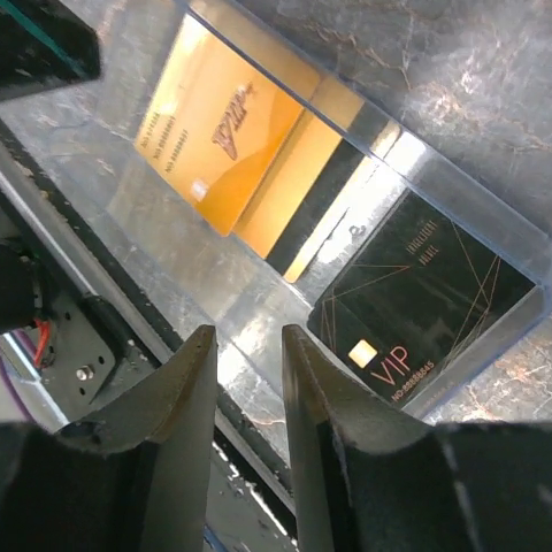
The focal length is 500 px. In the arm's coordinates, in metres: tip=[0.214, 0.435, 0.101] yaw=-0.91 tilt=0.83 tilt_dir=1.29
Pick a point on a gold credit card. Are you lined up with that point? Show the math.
Gold credit card: at (221, 117)
Spot straight below the gripper: (344, 283)
Gap right in the image ≈ -0.066 m
Gap up in the image ≈ 0.069 m
Image right, in the arm's axes = (cos(yaw), sin(yaw)) = (cos(-0.91), sin(-0.91)) = (0.614, -0.790)
Image up, in the arm's axes = (-sin(yaw), cos(yaw)) = (0.790, 0.614)
Move = gap right · image right + gap up · image up = -0.066 · (0.614, -0.790) + 0.069 · (0.790, 0.614) = (0.014, 0.095) m
New position = tip + move = (0.214, 0.435) + (0.014, 0.095) = (0.228, 0.530) m
Distance to move = √(0.014² + 0.095²) = 0.096 m
Lined up (within 0.02 m)? 0.096 ≥ 0.02, so no
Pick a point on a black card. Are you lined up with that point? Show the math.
Black card: at (423, 288)
Spot straight below the gripper: (344, 283)
Gap right in the image ≈ 0.032 m
Gap up in the image ≈ 0.003 m
Image right, in the arm's axes = (cos(yaw), sin(yaw)) = (cos(-0.91), sin(-0.91)) = (0.614, -0.790)
Image up, in the arm's axes = (-sin(yaw), cos(yaw)) = (0.790, 0.614)
Move = gap right · image right + gap up · image up = 0.032 · (0.614, -0.790) + 0.003 · (0.790, 0.614) = (0.022, -0.023) m
New position = tip + move = (0.214, 0.435) + (0.022, -0.023) = (0.236, 0.412) m
Distance to move = √(0.022² + (-0.023)²) = 0.032 m
Lined up (within 0.02 m)? 0.032 ≥ 0.02, so no
